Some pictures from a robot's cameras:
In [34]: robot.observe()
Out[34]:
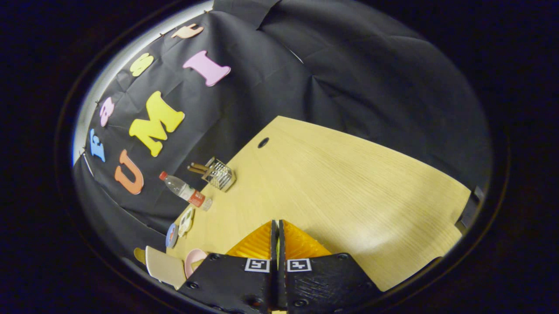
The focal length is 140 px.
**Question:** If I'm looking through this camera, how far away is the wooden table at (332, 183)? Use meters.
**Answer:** about 0.217 metres

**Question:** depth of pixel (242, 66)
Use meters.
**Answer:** about 0.633 metres

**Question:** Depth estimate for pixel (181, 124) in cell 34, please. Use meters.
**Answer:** about 0.631 metres

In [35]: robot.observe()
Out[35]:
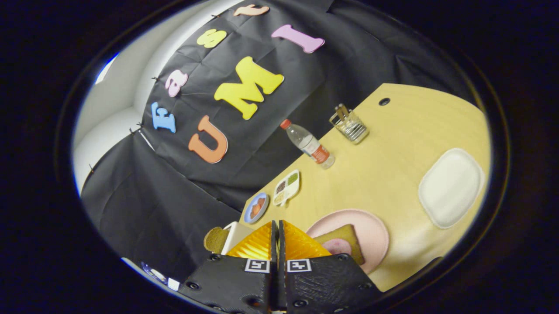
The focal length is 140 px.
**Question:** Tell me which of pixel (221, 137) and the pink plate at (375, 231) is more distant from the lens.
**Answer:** pixel (221, 137)

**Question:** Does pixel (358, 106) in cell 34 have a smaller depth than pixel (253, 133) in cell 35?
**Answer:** yes

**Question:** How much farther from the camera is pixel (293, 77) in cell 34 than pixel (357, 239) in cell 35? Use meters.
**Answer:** 0.520 metres

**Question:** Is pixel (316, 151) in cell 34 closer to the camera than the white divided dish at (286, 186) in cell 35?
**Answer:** yes

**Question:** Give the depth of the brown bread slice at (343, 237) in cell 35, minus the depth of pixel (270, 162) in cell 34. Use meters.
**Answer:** -0.173 metres

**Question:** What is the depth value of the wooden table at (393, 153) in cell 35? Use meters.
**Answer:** about 0.283 metres

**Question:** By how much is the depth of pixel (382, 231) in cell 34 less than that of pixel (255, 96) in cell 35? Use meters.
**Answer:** 0.622 metres

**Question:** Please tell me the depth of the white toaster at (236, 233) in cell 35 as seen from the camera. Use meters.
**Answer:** about 0.296 metres

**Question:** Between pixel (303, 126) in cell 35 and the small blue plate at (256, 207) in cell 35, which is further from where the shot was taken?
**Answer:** pixel (303, 126) in cell 35

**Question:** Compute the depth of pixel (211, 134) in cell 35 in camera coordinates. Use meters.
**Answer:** about 0.855 metres

